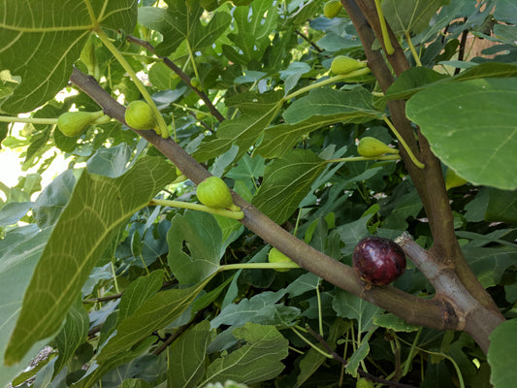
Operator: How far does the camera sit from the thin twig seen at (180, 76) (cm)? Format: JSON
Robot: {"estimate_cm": 92.6}
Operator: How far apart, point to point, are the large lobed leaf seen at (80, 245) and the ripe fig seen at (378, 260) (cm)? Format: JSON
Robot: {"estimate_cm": 20.9}
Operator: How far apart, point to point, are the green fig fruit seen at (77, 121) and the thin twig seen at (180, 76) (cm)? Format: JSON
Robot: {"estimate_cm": 37.6}
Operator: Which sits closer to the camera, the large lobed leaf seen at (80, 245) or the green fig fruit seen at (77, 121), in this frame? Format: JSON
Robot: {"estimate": "large lobed leaf"}
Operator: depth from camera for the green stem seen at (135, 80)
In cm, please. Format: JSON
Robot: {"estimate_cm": 52.3}
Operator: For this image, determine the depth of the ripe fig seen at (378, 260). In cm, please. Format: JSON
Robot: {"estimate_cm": 49.3}
